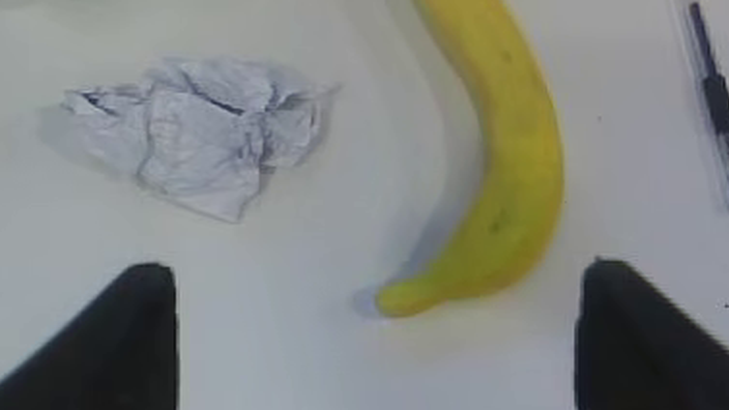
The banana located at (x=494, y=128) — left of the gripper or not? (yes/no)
no
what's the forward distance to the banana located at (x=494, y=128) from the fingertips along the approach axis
284 mm
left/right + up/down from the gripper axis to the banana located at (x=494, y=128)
right: 55 mm; down: 99 mm
